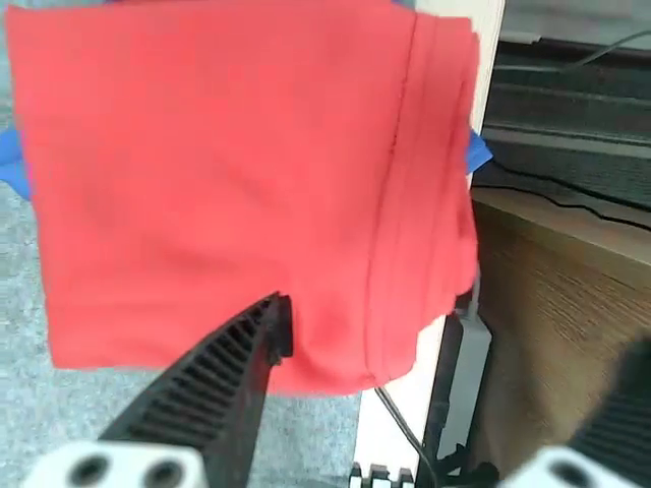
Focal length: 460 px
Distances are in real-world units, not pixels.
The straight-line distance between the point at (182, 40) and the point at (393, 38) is 8.9cm.
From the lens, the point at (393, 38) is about 19.7cm away.
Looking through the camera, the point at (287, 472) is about 29.2cm away.
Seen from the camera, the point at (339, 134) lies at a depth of 20.0cm.
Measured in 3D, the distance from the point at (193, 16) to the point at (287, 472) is 26.2cm.
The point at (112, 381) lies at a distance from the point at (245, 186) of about 15.2cm.
